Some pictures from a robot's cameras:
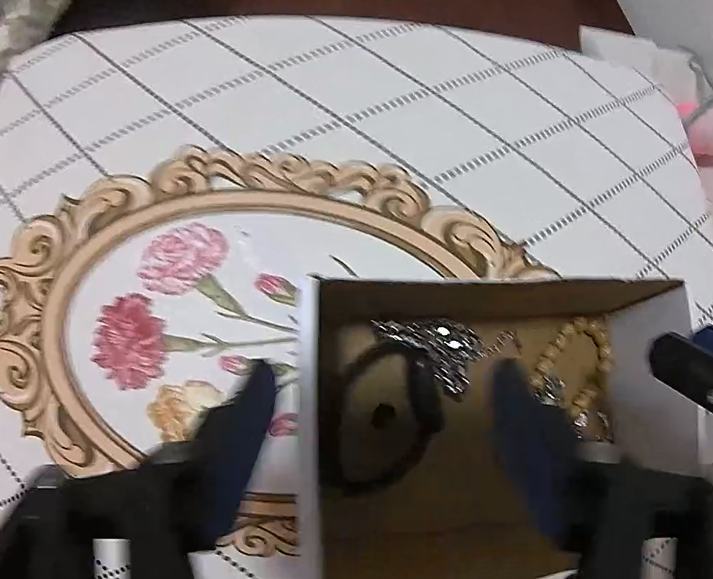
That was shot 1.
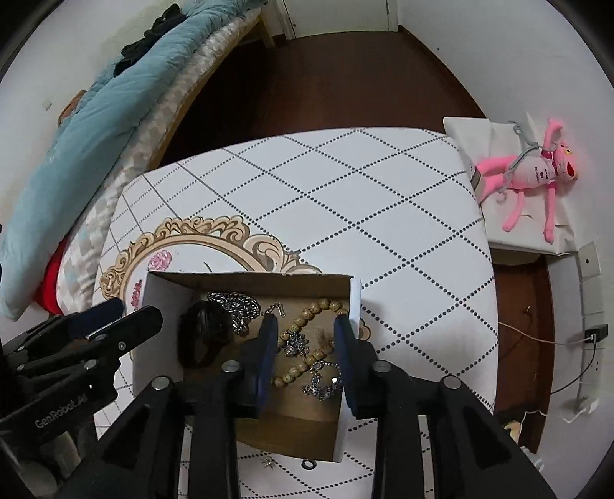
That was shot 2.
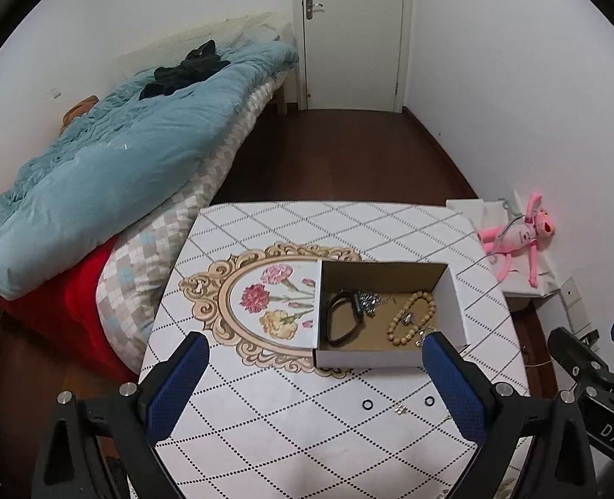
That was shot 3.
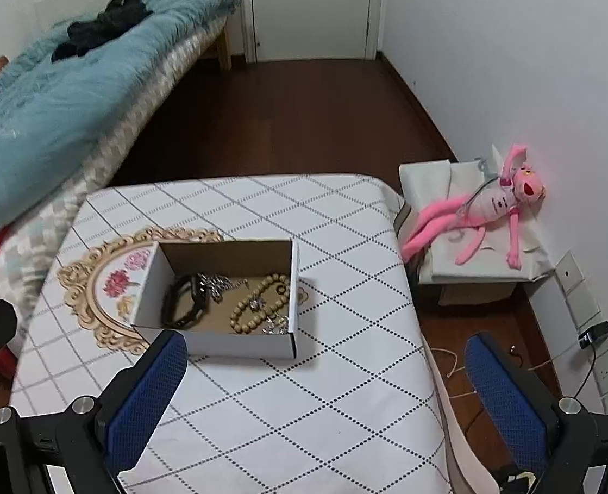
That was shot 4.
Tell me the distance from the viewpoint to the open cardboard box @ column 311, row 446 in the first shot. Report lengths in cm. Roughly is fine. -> 14
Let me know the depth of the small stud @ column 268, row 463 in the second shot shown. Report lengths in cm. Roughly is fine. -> 17
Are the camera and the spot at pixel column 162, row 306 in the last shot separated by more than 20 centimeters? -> yes
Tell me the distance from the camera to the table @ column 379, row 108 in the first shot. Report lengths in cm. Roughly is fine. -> 25
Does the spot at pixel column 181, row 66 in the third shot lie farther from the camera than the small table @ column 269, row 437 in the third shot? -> yes
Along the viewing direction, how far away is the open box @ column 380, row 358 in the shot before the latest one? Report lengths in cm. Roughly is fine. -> 27
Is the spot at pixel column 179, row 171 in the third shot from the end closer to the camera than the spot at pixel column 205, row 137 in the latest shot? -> yes
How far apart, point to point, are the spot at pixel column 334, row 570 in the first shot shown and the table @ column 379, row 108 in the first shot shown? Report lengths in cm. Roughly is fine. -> 25
